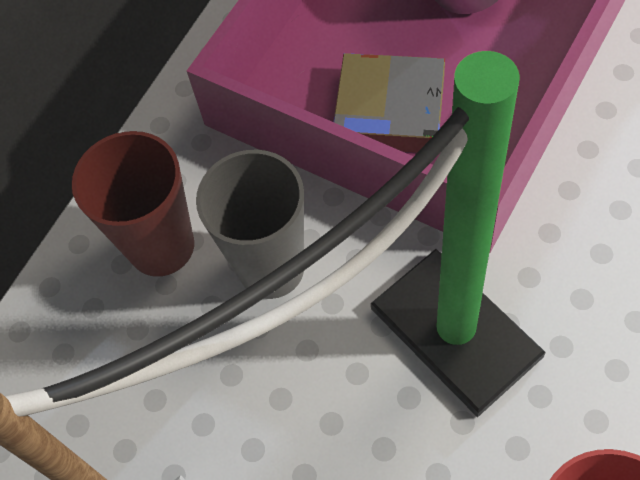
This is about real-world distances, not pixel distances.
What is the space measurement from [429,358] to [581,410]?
4.36 inches

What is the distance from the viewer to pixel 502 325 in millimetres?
684

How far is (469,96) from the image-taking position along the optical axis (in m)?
0.418

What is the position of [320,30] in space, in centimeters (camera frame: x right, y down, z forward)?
(0.0, -18.2, 83.3)

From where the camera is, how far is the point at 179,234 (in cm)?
69.7

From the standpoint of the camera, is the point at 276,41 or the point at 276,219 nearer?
the point at 276,219

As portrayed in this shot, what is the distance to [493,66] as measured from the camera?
0.425 metres

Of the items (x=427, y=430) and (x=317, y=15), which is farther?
(x=317, y=15)

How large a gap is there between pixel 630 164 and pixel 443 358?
0.225 m

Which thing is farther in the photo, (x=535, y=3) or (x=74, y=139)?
(x=74, y=139)

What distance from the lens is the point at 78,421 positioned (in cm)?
69.4

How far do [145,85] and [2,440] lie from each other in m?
0.788

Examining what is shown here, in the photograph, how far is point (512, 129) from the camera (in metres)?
0.771

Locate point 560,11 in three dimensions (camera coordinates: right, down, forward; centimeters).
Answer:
(20.6, -19.6, 82.1)

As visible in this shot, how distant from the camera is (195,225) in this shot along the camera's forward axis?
0.759 meters

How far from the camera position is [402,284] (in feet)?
2.314

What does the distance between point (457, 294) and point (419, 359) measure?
106 millimetres
